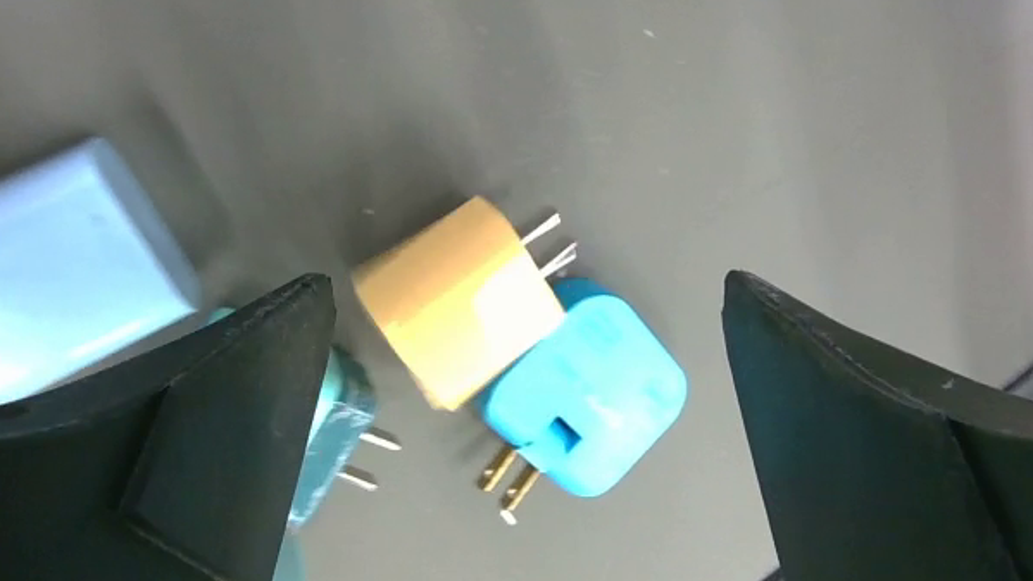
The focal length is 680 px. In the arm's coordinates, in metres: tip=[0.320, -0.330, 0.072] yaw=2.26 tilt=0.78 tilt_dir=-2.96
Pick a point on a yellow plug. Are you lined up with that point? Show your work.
Yellow plug: pixel (461, 300)
Going straight down, the gripper lands at: (480, 256)
Error right in the image ≈ -0.005 m
Error up in the image ≈ -0.011 m
Image right, in the arm's axes = (cos(yaw), sin(yaw)) = (cos(2.26), sin(2.26)) = (-0.636, 0.772)
Image up, in the arm's axes = (-sin(yaw), cos(yaw)) = (-0.772, -0.636)
Move = error right × image right + error up × image up = -0.005 × (-0.636, 0.772) + (-0.011) × (-0.772, -0.636) = (0.012, 0.003) m
Target = tip + move = (0.320, -0.330) + (0.012, 0.003) = (0.332, -0.327) m
Length of the move = √(0.012² + 0.003²) = 0.012 m
Lined up (within 0.02 m)? 0.012 < 0.02, so yes
